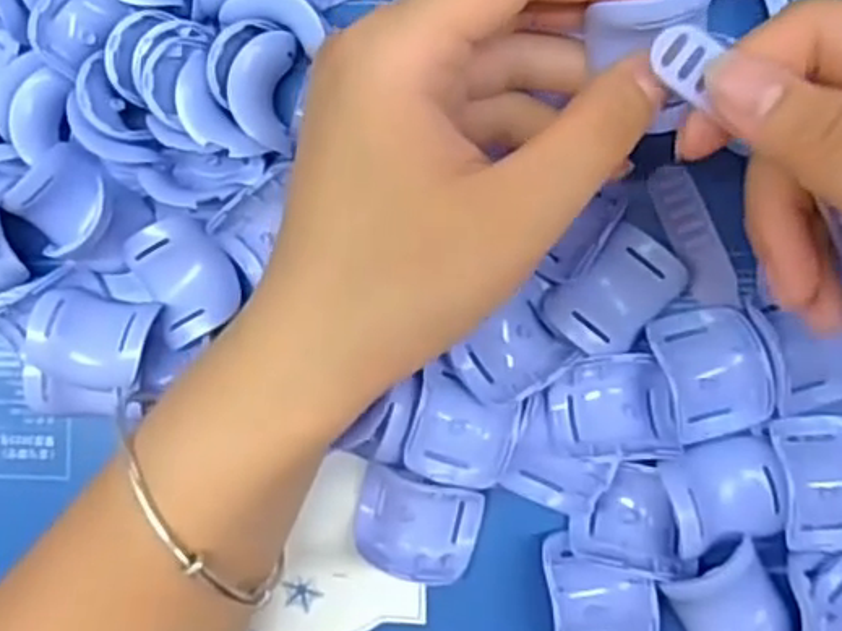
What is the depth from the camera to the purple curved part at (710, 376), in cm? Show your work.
Edges: (695, 307), (735, 435)
True size across the line of sight ~ 4.0 cm
Apparent size = sqrt((735 - 695)**2 + (435 - 307)**2) = 134 px
Focal length ~ 960 px
Distance = focal length * true size / apparent size = 960 * 4.0 / 134 = 28.7 cm
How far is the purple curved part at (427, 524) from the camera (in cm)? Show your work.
Edges: (356, 511), (476, 545)
True size across the line of sight ~ 3.8 cm
Apparent size = sqrt((476 - 356)**2 + (545 - 511)**2) = 125 px
Distance = focal length * true size / apparent size = 960 * 3.8 / 125 = 29.2 cm
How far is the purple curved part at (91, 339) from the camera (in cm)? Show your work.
Edges: (25, 327), (144, 351)
True size across the line of sight ~ 3.8 cm
Apparent size = sqrt((144 - 25)**2 + (351 - 327)**2) = 121 px
Distance = focal length * true size / apparent size = 960 * 3.8 / 121 = 30.1 cm
